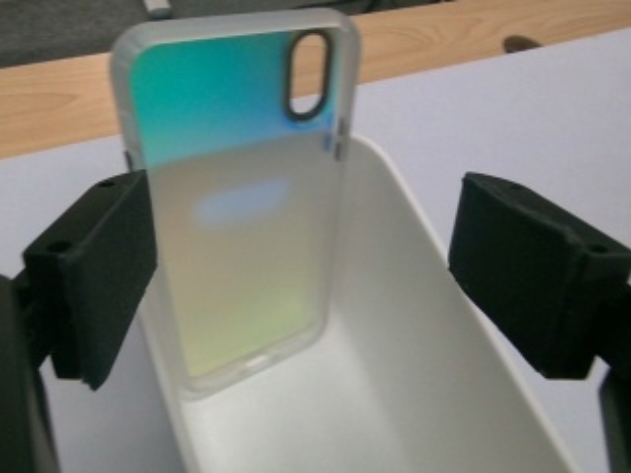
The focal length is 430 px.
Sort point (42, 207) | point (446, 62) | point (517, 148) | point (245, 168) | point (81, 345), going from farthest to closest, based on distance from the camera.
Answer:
point (446, 62)
point (517, 148)
point (42, 207)
point (245, 168)
point (81, 345)

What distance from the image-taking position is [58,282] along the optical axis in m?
0.07

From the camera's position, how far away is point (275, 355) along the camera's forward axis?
206 mm

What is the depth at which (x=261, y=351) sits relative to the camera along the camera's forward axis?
0.21 meters

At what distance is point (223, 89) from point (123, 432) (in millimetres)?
148

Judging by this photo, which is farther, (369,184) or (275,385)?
(275,385)

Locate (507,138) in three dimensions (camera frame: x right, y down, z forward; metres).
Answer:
(0.139, -0.071, 0.326)

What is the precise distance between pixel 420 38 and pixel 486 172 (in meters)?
0.17

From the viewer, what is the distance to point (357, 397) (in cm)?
20.5

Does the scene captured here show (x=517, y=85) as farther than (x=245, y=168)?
Yes

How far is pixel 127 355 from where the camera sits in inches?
7.50

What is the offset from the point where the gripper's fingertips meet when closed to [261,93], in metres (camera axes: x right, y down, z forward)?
(-0.012, -0.041, 0.027)

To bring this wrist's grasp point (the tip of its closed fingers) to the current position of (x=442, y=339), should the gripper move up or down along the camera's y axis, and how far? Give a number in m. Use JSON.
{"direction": "down", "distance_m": 0.041}

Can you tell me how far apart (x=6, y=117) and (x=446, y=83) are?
1.032 ft

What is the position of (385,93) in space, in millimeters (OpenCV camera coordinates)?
(50, -105, 320)

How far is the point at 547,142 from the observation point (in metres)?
0.33

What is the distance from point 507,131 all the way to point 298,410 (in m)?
0.26

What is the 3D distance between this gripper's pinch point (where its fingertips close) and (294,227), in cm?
7.2

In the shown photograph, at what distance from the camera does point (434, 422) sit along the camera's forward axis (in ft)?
0.57

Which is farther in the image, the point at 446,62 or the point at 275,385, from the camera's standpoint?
the point at 446,62

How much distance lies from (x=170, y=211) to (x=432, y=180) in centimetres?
19.3

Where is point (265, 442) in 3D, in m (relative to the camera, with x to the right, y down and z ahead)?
(-0.022, 0.091, 0.187)

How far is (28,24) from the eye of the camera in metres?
1.11

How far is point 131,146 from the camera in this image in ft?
0.40

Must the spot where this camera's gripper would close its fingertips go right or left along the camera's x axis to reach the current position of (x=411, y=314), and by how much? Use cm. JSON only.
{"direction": "right", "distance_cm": 4.1}

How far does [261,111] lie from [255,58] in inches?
0.71

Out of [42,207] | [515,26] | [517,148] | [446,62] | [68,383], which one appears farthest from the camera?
[515,26]
